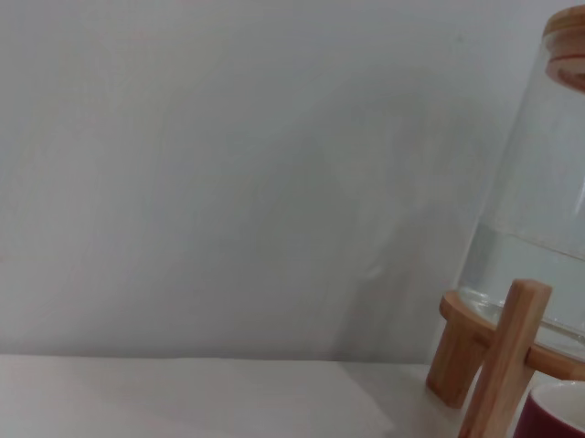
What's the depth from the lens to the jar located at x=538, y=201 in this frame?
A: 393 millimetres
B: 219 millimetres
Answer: A: 393 millimetres
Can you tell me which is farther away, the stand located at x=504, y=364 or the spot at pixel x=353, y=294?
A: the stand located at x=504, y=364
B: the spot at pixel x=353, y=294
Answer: B: the spot at pixel x=353, y=294
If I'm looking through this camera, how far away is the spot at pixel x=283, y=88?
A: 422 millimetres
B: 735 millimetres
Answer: A: 422 millimetres
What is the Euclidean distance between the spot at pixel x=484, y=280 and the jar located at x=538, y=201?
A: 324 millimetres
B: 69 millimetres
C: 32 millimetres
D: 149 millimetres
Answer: B: 69 millimetres
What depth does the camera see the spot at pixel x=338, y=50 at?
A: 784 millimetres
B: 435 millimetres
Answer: B: 435 millimetres
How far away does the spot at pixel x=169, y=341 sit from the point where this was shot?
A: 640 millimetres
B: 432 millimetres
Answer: B: 432 millimetres
